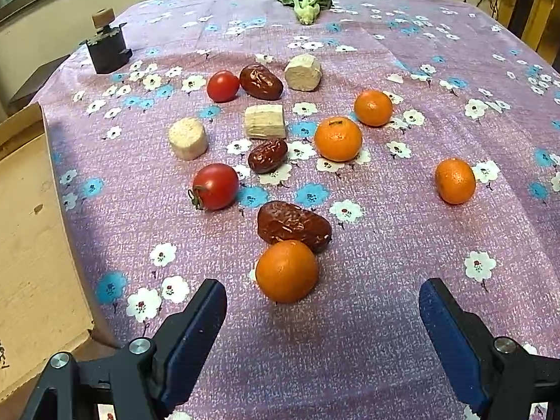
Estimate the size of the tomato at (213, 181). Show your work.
Physical size ≈ 3.1 cm
Edge pixels: (213, 163), (213, 210)
Apparent size = 210 - 163 = 47 px
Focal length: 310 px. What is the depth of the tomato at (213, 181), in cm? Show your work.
Distance from the camera = focal length · physical size / apparent size = 310 · 3.1 / 47 = 20.4 cm
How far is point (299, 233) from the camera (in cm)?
17.0
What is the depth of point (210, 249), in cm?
18.2
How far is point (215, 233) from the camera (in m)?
0.190
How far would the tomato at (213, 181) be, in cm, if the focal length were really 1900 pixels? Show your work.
Distance from the camera = focal length · physical size / apparent size = 1900 · 3.1 / 47 = 125.3 cm
